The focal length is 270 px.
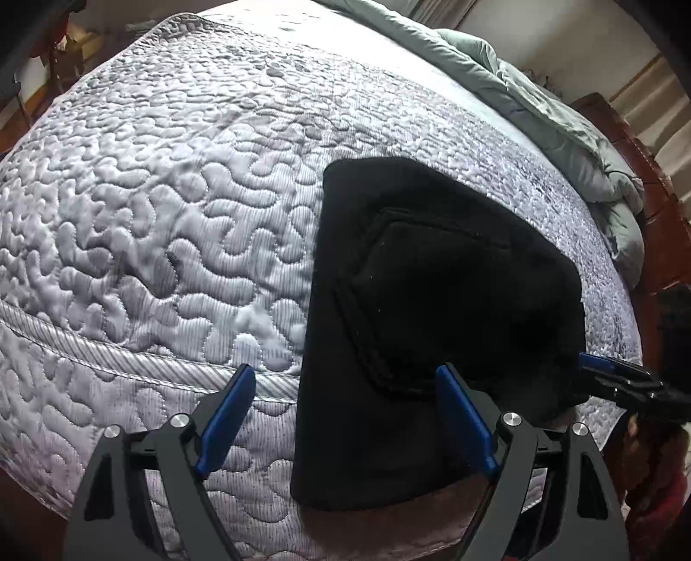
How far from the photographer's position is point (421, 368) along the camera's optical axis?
0.14 meters

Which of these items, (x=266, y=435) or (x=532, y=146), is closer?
(x=266, y=435)

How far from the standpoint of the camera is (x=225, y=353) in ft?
0.43

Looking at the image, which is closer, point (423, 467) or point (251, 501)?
point (251, 501)

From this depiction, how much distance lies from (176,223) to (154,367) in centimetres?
8.7

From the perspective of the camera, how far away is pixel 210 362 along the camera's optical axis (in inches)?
4.97

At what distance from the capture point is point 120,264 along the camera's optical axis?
0.12 m

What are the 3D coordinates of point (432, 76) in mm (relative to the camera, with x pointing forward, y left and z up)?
(581, -270, 669)

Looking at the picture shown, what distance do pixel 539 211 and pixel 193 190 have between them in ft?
1.73

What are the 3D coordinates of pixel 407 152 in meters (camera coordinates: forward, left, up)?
(0.269, -0.071, 0.161)

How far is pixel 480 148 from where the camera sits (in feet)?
1.27

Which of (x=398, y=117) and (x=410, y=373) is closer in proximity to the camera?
(x=410, y=373)

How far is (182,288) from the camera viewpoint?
0.13 m

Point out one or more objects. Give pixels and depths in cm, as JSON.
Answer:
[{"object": "quilted mattress", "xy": [151, 215], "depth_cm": 13.1}, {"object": "black pants", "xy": [432, 302], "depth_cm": 14.5}]

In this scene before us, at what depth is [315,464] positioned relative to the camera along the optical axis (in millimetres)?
116

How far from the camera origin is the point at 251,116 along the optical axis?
0.20 metres

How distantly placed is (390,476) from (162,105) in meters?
0.37

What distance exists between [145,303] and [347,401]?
0.12 m
